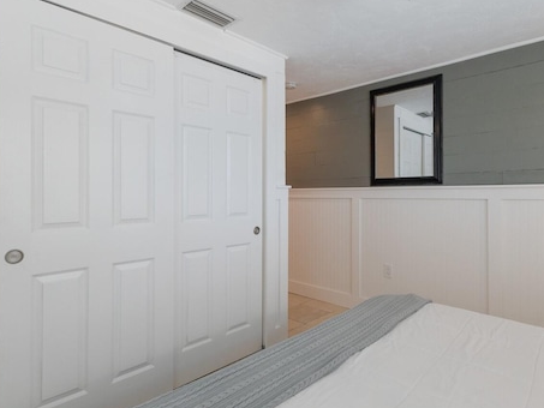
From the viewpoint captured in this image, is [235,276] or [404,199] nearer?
[235,276]

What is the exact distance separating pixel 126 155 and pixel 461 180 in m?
2.53

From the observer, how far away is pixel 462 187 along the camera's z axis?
262 cm

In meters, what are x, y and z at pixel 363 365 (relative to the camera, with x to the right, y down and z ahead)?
(0.33, 0.57, 1.14)

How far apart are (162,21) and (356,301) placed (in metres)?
2.92

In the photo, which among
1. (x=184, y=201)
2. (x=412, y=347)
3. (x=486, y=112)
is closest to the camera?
(x=412, y=347)

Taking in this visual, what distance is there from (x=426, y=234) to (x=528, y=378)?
6.37 ft

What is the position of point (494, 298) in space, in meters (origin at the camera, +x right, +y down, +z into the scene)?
(1.75, 0.74, 2.47)

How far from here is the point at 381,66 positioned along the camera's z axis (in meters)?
2.82

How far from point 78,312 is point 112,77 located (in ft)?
3.98

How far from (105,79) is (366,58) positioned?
6.42ft

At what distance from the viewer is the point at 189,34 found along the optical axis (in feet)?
6.74

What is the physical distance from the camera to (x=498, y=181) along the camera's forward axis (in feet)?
8.09

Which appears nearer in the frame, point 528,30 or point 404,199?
point 528,30

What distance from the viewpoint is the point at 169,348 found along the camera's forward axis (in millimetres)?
1999

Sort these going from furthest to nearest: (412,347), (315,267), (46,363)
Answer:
(315,267) → (46,363) → (412,347)

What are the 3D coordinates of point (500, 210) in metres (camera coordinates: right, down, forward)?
(1.77, 0.05, 2.43)

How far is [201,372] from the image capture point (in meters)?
2.18

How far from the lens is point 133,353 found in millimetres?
1858

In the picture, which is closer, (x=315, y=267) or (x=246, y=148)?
(x=246, y=148)

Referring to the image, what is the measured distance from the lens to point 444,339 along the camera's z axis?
1.33m

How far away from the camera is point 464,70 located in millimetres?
2610

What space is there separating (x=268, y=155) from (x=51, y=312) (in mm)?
1602
